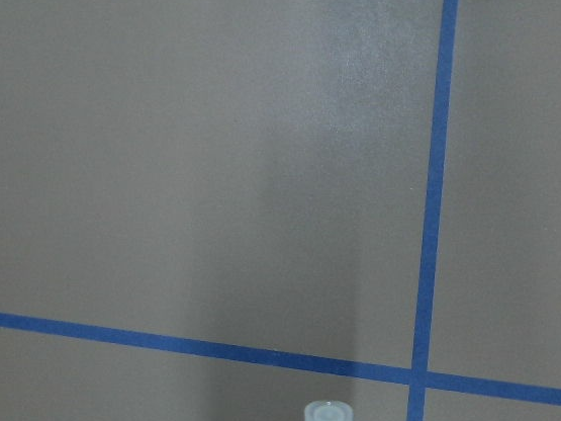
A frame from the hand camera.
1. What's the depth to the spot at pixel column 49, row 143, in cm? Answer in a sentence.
The depth of the spot at pixel column 49, row 143 is 35.3cm.
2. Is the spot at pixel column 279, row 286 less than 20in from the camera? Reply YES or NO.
YES
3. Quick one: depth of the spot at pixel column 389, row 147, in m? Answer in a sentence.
In this image, the depth of the spot at pixel column 389, row 147 is roughly 0.318m.
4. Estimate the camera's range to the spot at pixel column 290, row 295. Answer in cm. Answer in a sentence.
In camera coordinates, the spot at pixel column 290, row 295 has a depth of 31.4cm.
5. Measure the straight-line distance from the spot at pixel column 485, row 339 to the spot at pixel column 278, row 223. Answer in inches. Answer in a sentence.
The actual distance between the spot at pixel column 485, row 339 and the spot at pixel column 278, row 223 is close to 6.1in.
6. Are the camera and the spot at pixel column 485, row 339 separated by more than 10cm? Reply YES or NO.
YES
